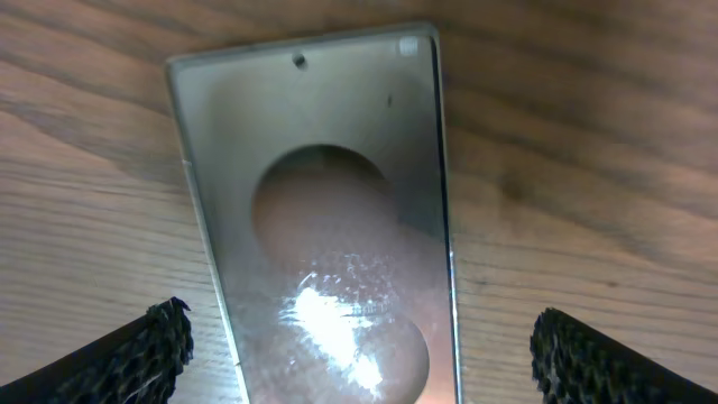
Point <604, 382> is 6cm above the table.
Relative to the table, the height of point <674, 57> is 0cm.
